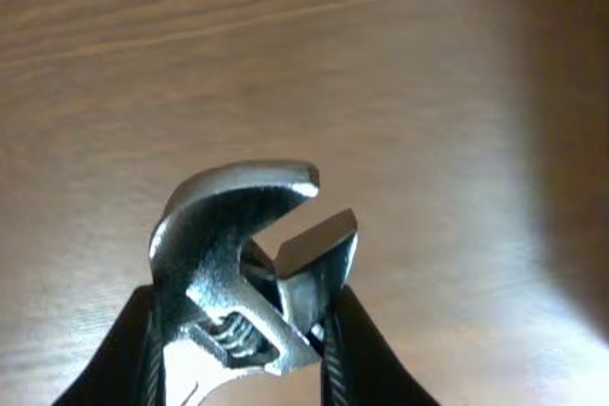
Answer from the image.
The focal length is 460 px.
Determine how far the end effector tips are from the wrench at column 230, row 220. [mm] 22
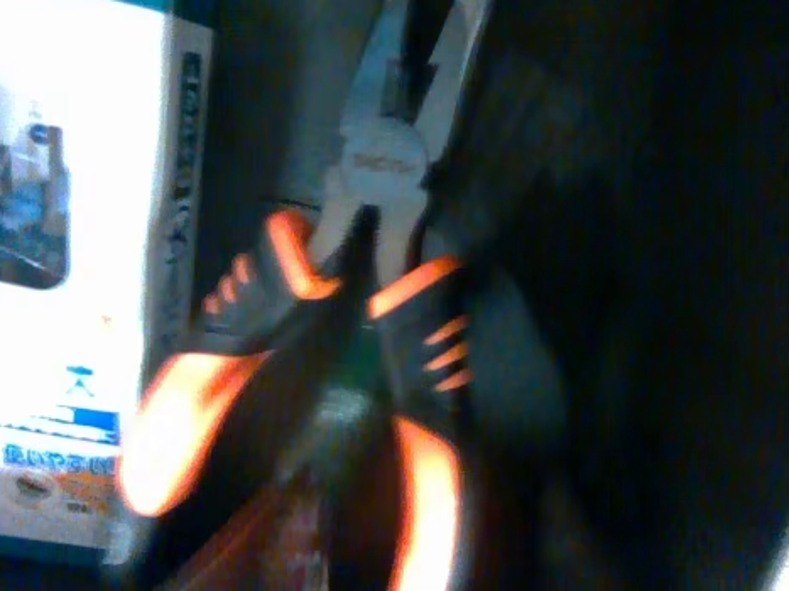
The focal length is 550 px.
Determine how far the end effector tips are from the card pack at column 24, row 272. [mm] 90
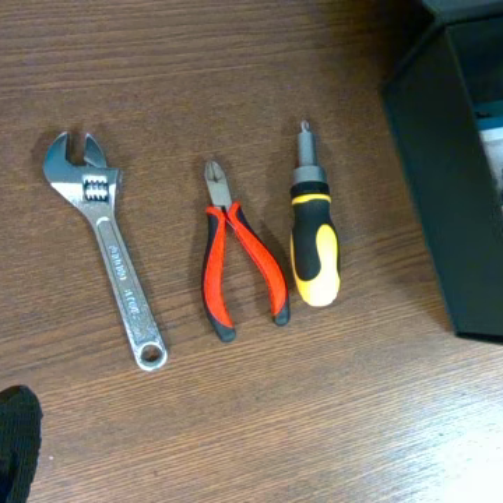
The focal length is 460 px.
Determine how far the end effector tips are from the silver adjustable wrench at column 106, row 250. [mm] 206
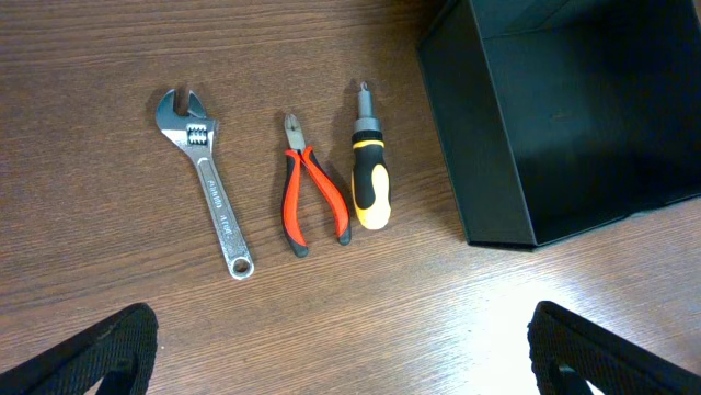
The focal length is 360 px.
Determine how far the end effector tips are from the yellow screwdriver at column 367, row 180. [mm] 180
